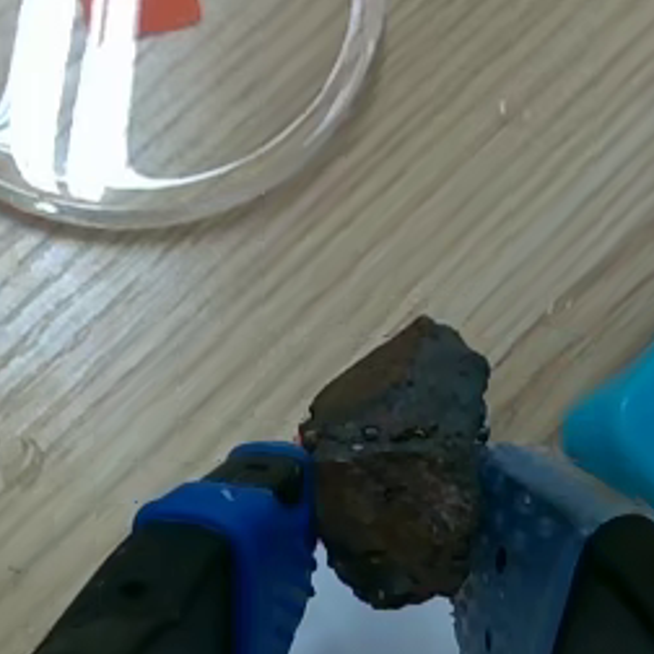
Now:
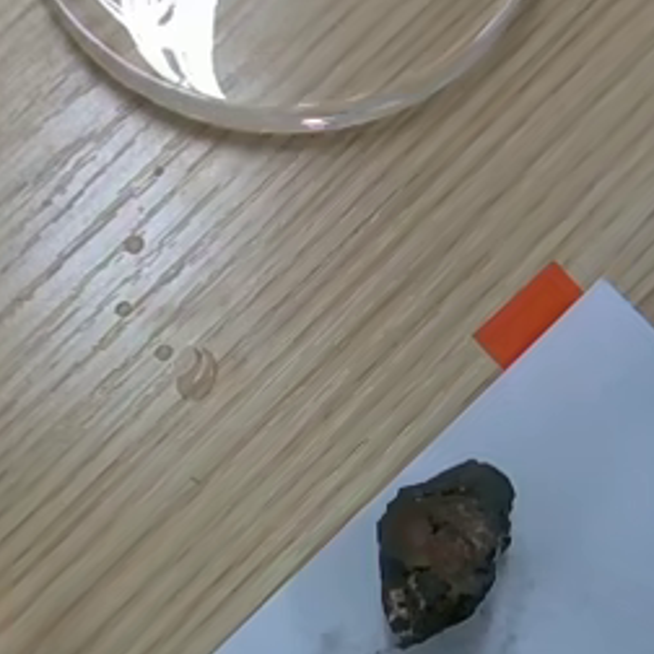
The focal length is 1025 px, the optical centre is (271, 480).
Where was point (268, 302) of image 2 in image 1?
[95, 393]
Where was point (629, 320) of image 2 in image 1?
hidden
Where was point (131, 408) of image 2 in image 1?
out of view
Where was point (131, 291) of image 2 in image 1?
out of view
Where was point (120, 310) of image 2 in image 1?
out of view
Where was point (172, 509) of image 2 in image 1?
out of view
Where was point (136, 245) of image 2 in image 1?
out of view
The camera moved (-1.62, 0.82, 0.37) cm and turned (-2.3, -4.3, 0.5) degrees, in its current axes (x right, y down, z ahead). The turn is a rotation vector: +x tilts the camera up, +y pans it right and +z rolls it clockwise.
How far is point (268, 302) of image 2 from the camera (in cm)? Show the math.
Match in image 1: (95, 393)
Lens distortion: small
With the camera's turn undone = (95, 393) rotated by (2.3, 4.3, -0.5) degrees = (172, 354)
Disparity in x = 172 - 268 = -96 px
Pixels from centre = 172 - 271 = -99 px
Depth = (focal length * move right - pixels from centre * move ahead) / disparity = (1025 * (-1.62) - (-99) * 0.37) / (-96) = (-1660.5 - (-36.63)) / (-96) = -1623.87 / (-96) = 16.9 cm
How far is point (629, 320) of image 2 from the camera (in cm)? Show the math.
Match in image 1: hidden, so can't triangulate
Estimated depth ≈ 16.6 cm
